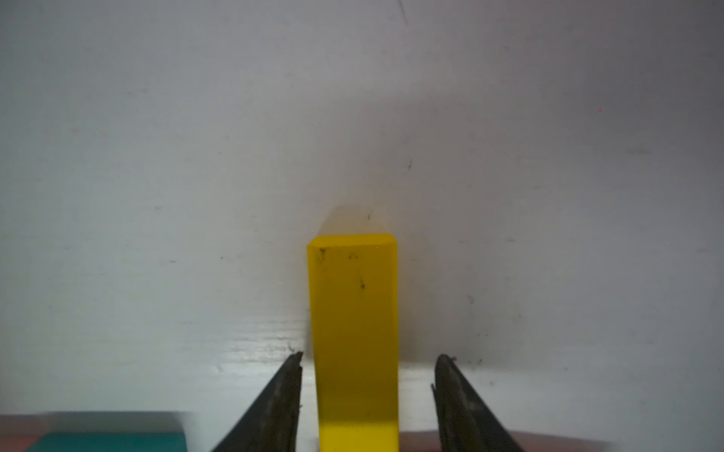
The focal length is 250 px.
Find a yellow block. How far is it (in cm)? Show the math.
Position in the image: (353, 262)
Endpoints: (313, 344), (397, 342)
Apparent span = sqrt((397 - 313)**2 + (344 - 342)**2) = 84 px
Physical span ~ 3.0 cm
Depth = focal length * physical span / apparent span = 250 * 3.0 / 84 = 8.9 cm
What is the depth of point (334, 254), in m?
0.083
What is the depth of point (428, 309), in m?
0.101
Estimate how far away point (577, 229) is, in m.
0.094
